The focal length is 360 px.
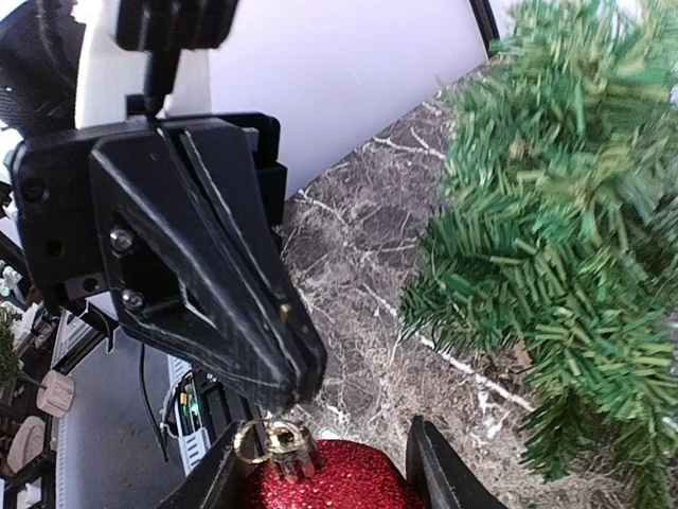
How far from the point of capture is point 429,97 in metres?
0.674

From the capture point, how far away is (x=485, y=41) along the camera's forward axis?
636 mm

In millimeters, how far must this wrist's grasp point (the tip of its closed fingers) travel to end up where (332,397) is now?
275

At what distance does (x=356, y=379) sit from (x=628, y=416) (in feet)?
0.936

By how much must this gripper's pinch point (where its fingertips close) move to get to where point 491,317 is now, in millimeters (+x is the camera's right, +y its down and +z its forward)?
(66, -26, 44)

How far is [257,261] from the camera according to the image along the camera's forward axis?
7.5 centimetres

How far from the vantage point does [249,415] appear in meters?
0.384

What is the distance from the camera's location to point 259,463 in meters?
0.079

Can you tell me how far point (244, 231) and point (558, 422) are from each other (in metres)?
0.147

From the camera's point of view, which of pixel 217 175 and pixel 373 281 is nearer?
pixel 217 175

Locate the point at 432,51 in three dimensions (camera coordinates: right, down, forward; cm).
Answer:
(20.4, -40.2, 62.0)

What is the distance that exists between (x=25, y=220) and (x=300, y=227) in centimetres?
47.8

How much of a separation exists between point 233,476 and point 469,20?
824mm

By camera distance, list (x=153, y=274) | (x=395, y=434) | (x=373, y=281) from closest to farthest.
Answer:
(x=153, y=274) < (x=395, y=434) < (x=373, y=281)

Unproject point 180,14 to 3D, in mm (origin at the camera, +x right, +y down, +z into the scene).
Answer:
(-39, -64, 76)

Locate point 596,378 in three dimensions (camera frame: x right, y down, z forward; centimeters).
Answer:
(9.3, 4.3, 9.8)

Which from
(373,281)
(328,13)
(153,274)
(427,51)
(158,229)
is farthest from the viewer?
(427,51)

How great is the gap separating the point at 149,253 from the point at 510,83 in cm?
14.0

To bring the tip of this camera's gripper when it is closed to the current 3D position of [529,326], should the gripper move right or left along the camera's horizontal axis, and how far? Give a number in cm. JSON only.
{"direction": "right", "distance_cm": 8.0}

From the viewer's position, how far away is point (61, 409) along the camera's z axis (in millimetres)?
559

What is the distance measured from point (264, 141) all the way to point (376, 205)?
377mm

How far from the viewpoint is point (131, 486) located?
38.3 cm

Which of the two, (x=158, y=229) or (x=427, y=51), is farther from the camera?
(x=427, y=51)

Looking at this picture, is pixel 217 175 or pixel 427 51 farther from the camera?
pixel 427 51

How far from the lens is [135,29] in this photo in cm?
7.3

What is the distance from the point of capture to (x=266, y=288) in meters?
0.072

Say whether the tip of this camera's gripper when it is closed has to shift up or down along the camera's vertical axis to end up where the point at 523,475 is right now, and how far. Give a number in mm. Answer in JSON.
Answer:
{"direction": "down", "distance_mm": 121}
